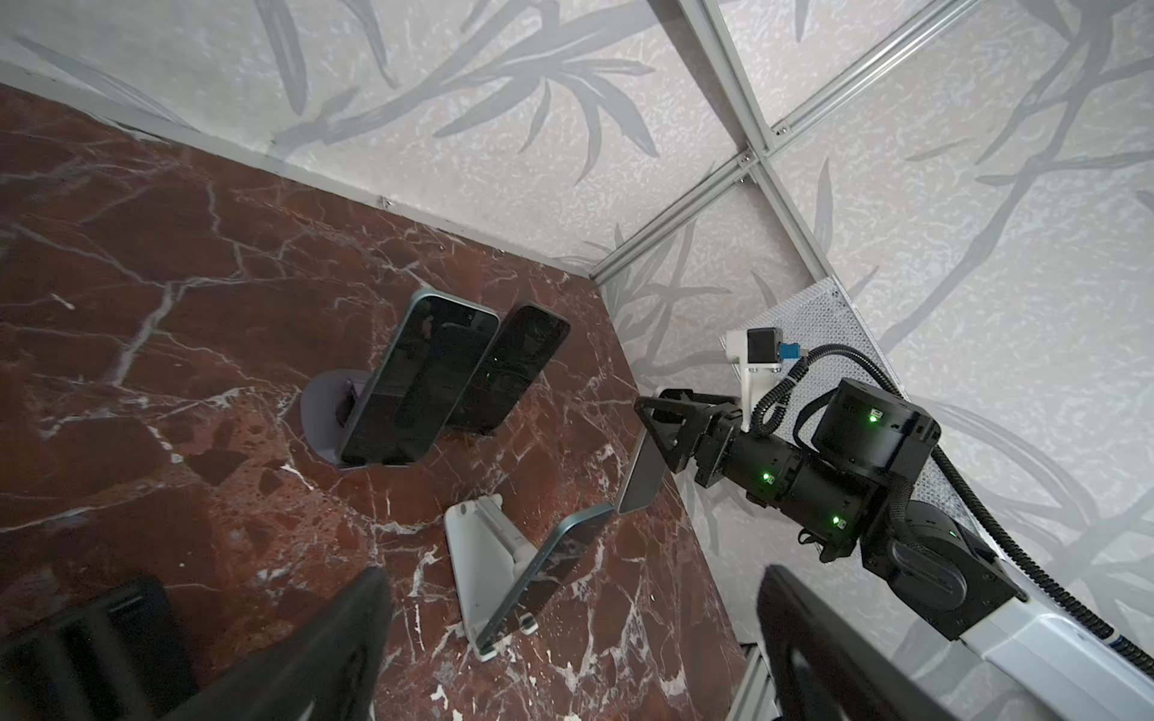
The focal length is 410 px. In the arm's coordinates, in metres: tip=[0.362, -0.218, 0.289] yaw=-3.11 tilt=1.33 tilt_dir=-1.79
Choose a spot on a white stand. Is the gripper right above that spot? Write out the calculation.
White stand: at (481, 548)
Going straight down, the gripper lands at: (223, 702)
Error right in the picture ≈ 0.153 m
Error up in the picture ≈ 0.116 m
Picture right, in the arm's axes = (cos(yaw), sin(yaw)) = (cos(-3.11), sin(-3.11)) = (-1.000, -0.032)
Picture up, in the arm's axes = (-sin(yaw), cos(yaw)) = (0.032, -1.000)
Move = error right · picture right + error up · picture up = 0.153 · (-1.000, -0.032) + 0.116 · (0.032, -1.000) = (-0.149, -0.121) m
Target = tip + move = (0.362, -0.218) + (-0.149, -0.121) = (0.213, -0.339) m
Length of the move = √((-0.149)² + (-0.121)²) = 0.192 m
Lined up (within 0.02 m)? 0.192 ≥ 0.02, so no
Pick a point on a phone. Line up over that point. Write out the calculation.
Phone: at (638, 475)
Going straight down, the gripper lands at: (223, 702)
Error right in the picture ≈ 0.275 m
Error up in the picture ≈ 0.195 m
Picture right, in the arm's axes = (cos(yaw), sin(yaw)) = (cos(-3.11), sin(-3.11)) = (-1.000, -0.032)
Picture up, in the arm's axes = (-sin(yaw), cos(yaw)) = (0.032, -1.000)
Move = error right · picture right + error up · picture up = 0.275 · (-1.000, -0.032) + 0.195 · (0.032, -1.000) = (-0.269, -0.204) m
Target = tip + move = (0.362, -0.218) + (-0.269, -0.204) = (0.093, -0.422) m
Length of the move = √((-0.269)² + (-0.204)²) = 0.338 m
Already lined up (within 0.02 m)? 0.338 ≥ 0.02, so no
